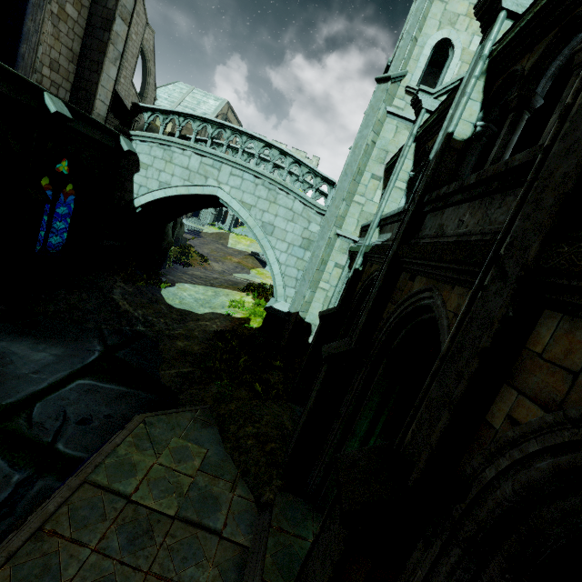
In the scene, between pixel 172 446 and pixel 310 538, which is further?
pixel 172 446

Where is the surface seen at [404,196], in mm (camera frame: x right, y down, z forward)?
(3093, -2571, 7949)

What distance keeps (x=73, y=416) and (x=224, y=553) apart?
4226 mm

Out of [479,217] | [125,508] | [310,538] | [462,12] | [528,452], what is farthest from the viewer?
[462,12]

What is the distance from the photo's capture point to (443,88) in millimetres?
7434

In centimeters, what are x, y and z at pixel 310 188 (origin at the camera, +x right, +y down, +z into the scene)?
(100, -522, 1484)

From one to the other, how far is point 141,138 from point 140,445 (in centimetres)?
1140

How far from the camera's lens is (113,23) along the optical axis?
36.5ft

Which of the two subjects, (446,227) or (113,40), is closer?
(446,227)

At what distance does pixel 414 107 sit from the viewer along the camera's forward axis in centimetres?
802

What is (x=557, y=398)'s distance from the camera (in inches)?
67.5

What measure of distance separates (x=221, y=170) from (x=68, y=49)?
7.02 m

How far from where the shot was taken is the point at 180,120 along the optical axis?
466 inches

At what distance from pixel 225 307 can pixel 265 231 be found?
5.31 m

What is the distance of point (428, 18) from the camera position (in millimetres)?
10289

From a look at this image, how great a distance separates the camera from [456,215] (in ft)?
12.8

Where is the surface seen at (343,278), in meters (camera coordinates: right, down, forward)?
(2.06, -0.48, 11.44)

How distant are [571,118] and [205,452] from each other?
23.9 ft

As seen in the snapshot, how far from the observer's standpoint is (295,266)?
1218cm

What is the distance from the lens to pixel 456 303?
315 centimetres

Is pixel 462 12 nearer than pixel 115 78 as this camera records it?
Yes

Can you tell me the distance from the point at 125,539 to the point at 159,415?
2.68m

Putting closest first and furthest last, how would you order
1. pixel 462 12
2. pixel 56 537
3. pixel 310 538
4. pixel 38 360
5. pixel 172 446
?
pixel 56 537, pixel 310 538, pixel 172 446, pixel 38 360, pixel 462 12
